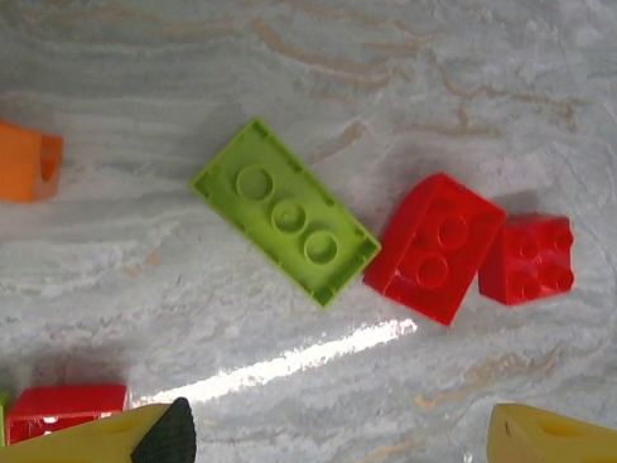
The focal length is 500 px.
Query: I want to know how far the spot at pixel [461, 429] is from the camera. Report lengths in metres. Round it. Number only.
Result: 0.21
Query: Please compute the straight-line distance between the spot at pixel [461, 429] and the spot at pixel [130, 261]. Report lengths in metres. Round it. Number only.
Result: 0.16
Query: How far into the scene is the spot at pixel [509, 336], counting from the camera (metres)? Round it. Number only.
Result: 0.21
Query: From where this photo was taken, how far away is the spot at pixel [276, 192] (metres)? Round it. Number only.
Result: 0.17
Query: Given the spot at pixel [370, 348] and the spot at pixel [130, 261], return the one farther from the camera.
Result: spot at pixel [370, 348]
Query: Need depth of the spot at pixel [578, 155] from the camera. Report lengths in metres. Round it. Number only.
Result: 0.21
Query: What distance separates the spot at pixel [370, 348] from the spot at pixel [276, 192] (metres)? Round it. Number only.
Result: 0.08
